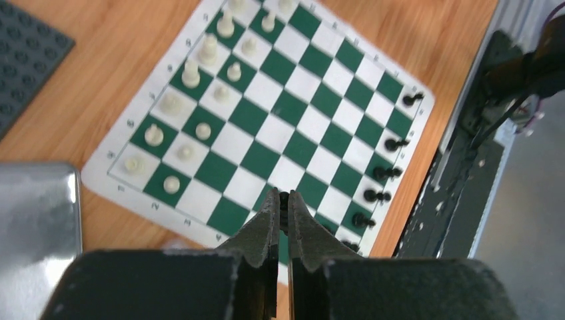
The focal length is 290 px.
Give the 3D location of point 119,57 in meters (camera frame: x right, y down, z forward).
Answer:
(-0.176, -0.111, 0.299)

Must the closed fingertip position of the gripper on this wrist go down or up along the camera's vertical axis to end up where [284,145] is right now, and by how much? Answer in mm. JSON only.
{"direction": "up", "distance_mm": 39}

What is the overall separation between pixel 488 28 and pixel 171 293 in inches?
24.53

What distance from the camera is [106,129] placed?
290 mm

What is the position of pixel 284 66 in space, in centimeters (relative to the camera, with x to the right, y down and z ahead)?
(-0.4, -11.9, 35.6)

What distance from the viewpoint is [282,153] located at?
34.8 centimetres

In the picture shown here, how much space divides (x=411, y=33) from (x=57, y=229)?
0.50 m

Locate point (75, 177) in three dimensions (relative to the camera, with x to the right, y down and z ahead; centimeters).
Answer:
(-20.4, 1.4, 27.4)

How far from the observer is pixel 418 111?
420 millimetres

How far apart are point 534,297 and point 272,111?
1.723ft

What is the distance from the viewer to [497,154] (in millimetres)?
463

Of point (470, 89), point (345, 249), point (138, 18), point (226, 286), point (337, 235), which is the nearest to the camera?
point (226, 286)

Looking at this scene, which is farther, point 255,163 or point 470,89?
point 470,89

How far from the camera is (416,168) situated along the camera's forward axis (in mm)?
412

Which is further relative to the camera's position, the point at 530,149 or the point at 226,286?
the point at 530,149

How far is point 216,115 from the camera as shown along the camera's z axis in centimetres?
32.6

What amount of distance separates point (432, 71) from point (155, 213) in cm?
42.9

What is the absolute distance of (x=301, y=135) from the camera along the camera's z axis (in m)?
0.36

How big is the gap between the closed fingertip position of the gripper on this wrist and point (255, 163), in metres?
0.19

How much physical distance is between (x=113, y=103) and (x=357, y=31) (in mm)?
317

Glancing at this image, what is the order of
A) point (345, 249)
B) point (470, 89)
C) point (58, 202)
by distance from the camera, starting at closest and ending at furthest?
point (345, 249), point (58, 202), point (470, 89)

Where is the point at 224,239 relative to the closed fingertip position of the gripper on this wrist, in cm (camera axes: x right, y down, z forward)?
(-6.8, 6.7, 17.0)

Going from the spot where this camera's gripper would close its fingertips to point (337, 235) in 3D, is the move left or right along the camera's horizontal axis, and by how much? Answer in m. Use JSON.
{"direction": "right", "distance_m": 0.064}

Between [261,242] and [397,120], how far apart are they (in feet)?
1.22

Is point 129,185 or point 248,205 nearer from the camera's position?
point 129,185

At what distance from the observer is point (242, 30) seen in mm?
343

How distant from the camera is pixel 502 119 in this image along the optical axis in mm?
434
